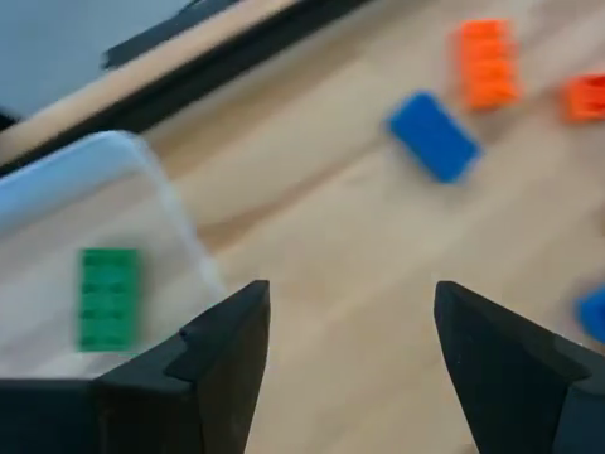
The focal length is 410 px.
Operator: If the wrist camera were remounted upside down, on which side of the green block at (109, 265) would the gripper show up in its photos, left or right?
Robot: left
Operator: Which side of the frame should the arm head for if it wants to avoid the green block at (109, 265): left or right?
Robot: right
